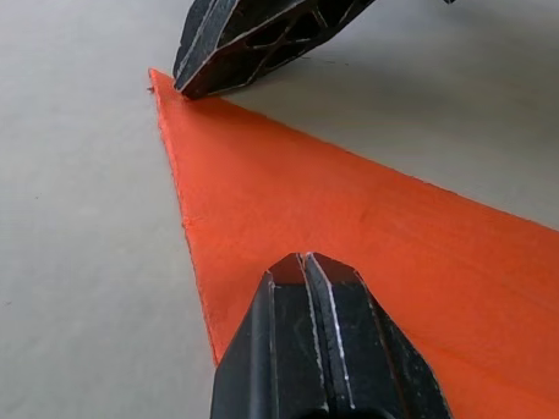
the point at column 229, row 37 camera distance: 4 inches
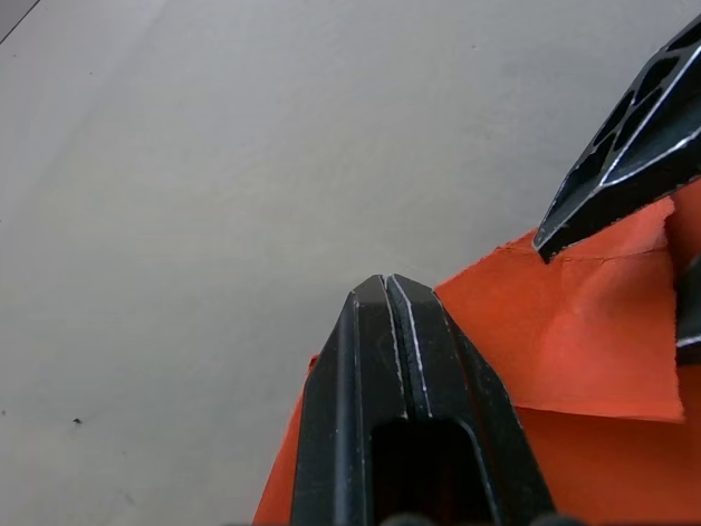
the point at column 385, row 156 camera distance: 5 inches
